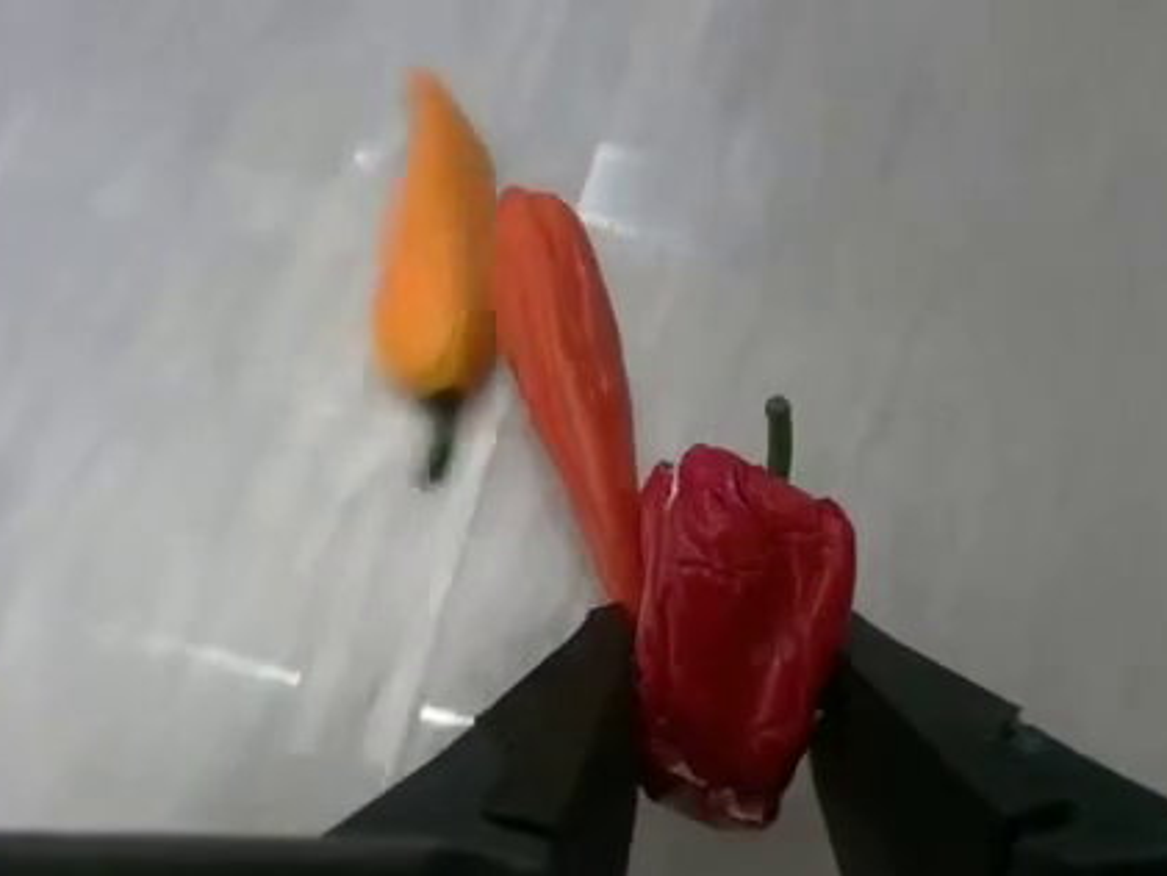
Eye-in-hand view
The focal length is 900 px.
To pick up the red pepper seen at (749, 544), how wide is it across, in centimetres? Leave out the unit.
2.1
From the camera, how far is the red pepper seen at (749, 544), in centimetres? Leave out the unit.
9.1
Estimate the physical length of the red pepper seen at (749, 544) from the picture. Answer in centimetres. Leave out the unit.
3.7
